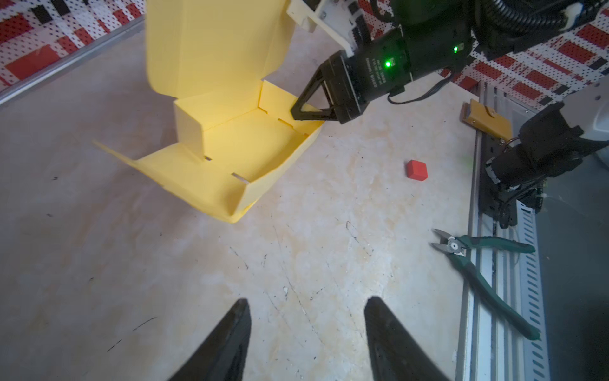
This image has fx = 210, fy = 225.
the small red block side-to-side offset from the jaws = Right 7.9 inches.
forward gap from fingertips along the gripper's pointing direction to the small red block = 12.1 inches.
